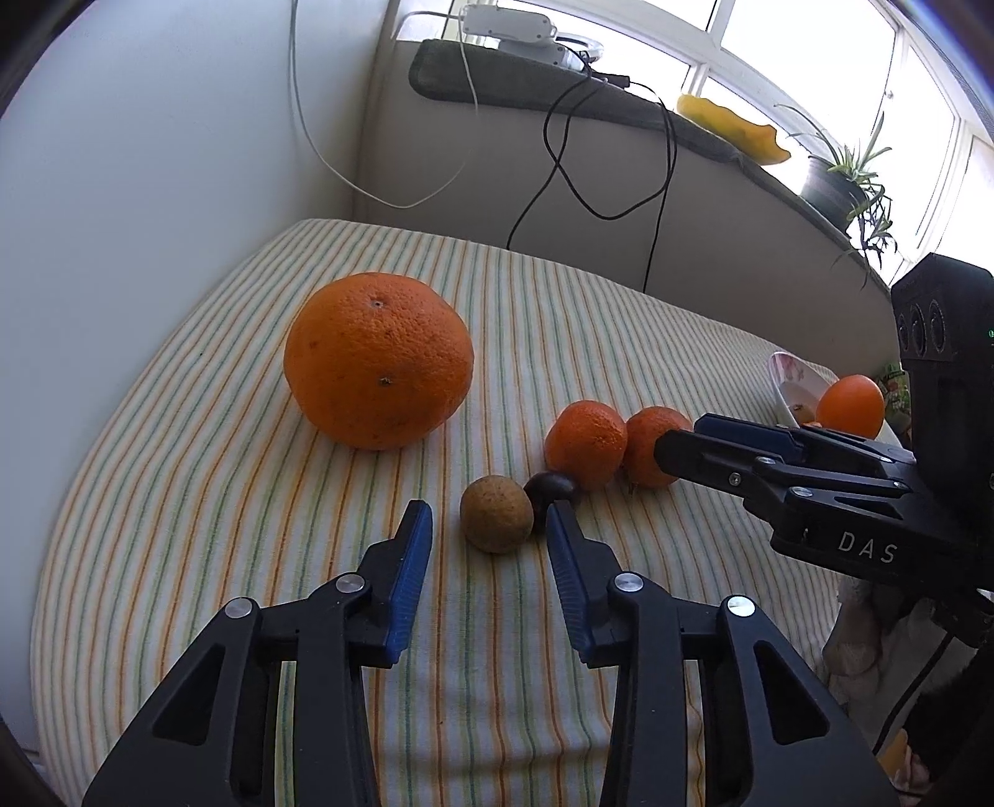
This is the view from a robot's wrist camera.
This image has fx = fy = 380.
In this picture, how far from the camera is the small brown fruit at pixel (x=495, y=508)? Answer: 119 millimetres, roughly.
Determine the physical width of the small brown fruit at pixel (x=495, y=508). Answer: Just about 24 millimetres.
